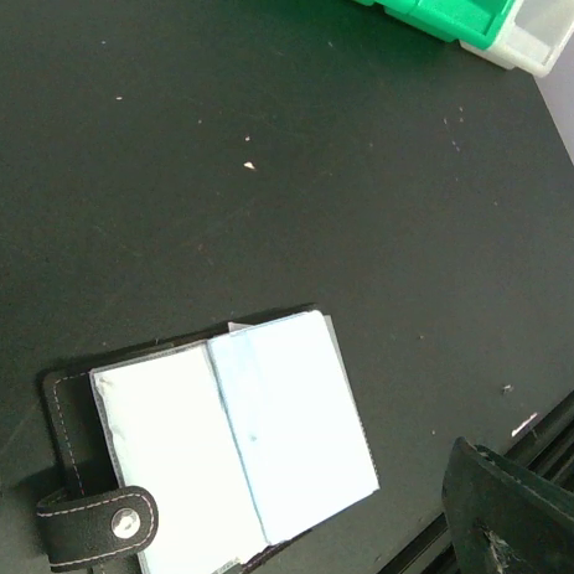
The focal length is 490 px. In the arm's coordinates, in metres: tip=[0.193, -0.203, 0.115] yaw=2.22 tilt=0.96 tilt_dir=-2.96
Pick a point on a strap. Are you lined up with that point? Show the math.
Strap: at (96, 529)
Going straight down, the gripper lands at: (70, 476)
Error right in the picture: about 0.004 m
Error up in the picture: about -0.017 m
Picture right, in the arm's axes = (cos(yaw), sin(yaw)) = (cos(2.22), sin(2.22)) = (-0.605, 0.797)
Picture up, in the arm's axes = (-sin(yaw), cos(yaw)) = (-0.797, -0.605)
Move = error right * picture right + error up * picture up = 0.004 * (-0.605, 0.797) + (-0.017) * (-0.797, -0.605) = (0.011, 0.013) m
Goal = tip + move = (0.193, -0.203) + (0.011, 0.013) = (0.204, -0.190) m
Distance to move = sqrt(0.011^2 + 0.013^2) = 0.017 m
Lined up (within 0.02 m)? 0.017 < 0.02, so yes
